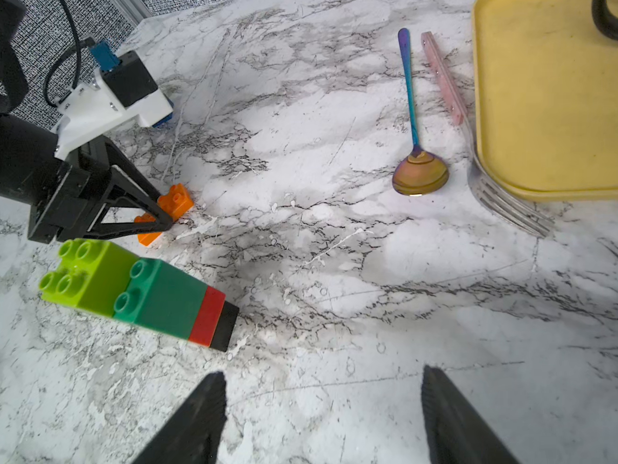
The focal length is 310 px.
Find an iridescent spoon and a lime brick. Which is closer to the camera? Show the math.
Iridescent spoon: at (420, 174), depth ~ 22.6 cm
Lime brick: at (91, 277), depth ~ 15.1 cm
Comparison: 15.1 < 22.6
Closer to the camera: lime brick
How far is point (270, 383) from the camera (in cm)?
21.3
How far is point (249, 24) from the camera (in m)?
0.495
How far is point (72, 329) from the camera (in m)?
0.313
